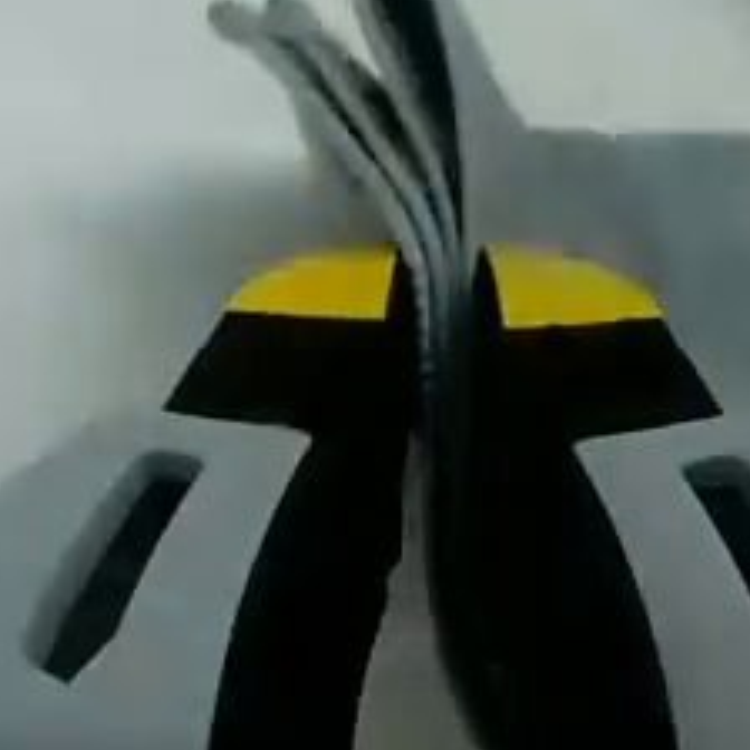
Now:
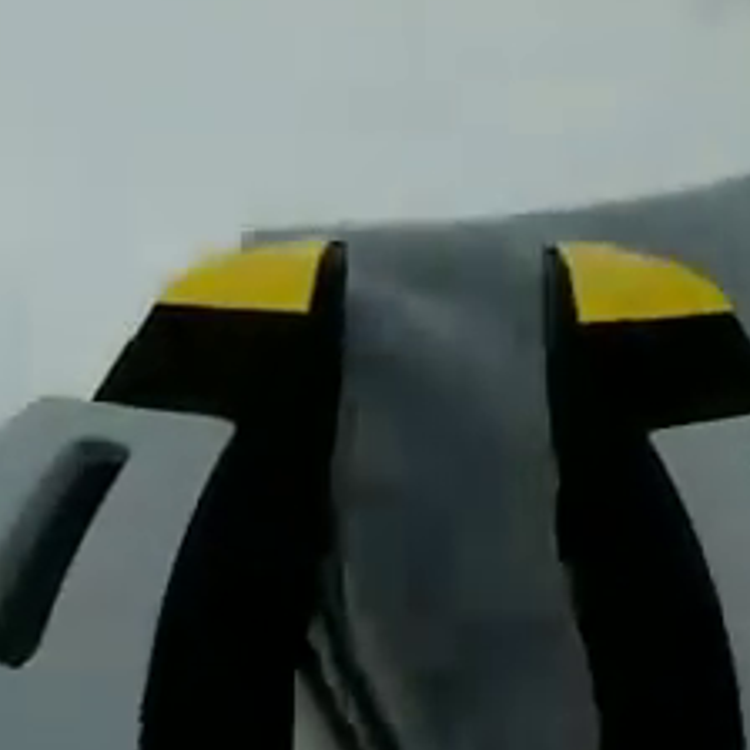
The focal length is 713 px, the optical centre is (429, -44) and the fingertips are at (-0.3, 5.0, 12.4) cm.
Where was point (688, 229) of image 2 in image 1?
[606, 169]
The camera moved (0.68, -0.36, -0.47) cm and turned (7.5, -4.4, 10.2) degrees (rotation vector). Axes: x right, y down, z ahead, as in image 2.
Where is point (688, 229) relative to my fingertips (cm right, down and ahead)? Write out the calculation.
Same point in image 1: (606, 169)
Lens distortion: too large to triangulate
Depth ≈ 27.0 cm
Right of the camera ≈ 10.9 cm
Down from the camera ≈ 11.5 cm
From the fingertips = (right, down, depth) - fingertips = (10.9, 11.5, 27.0) - (-0.3, 5.0, 12.4) = (11.2, 6.5, 14.6) cm
Between the fingers? no
